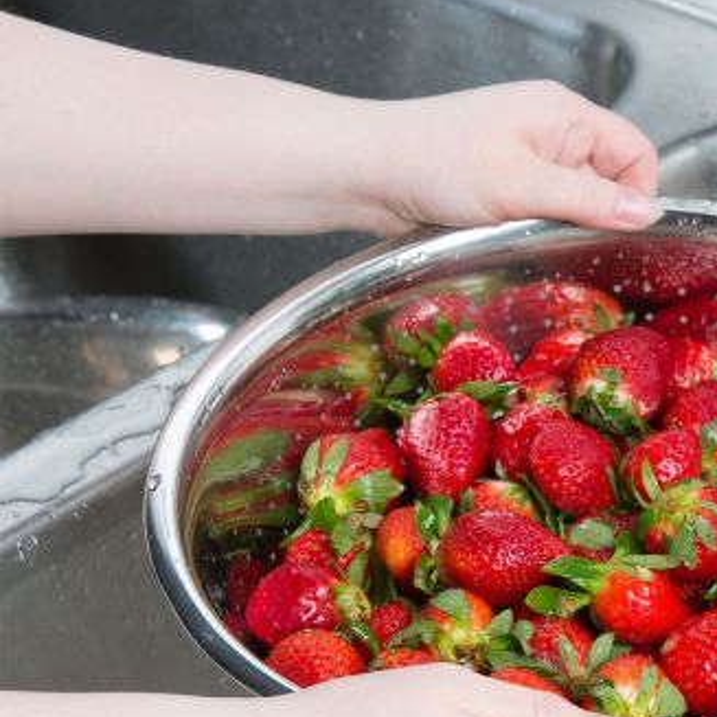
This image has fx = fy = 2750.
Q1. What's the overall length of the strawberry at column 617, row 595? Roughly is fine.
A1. 5 centimeters.

